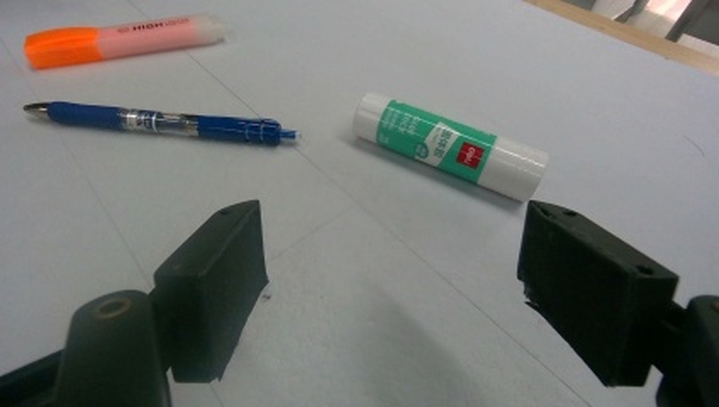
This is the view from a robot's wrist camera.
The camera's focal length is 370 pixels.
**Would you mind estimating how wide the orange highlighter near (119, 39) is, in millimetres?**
Best guess: 22 mm.

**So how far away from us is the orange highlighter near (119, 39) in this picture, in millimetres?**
Close to 242 mm.

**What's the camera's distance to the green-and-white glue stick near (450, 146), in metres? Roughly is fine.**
Roughly 0.18 m.

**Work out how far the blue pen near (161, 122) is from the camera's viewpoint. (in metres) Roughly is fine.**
Depth: 0.20 m.

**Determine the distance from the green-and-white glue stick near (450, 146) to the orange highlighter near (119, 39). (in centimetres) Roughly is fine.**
Looks like 23 cm.

